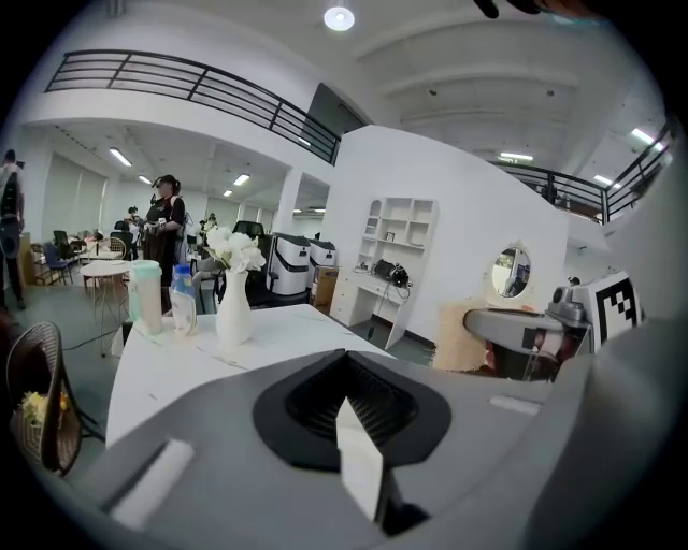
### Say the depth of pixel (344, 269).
225.2 centimeters

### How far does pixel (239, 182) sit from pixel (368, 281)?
404.4 centimeters

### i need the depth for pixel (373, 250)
243.6 centimeters

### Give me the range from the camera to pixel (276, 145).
226.0 centimeters

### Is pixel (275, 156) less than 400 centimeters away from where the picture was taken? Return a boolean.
true

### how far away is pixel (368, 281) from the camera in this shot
201.2 centimeters

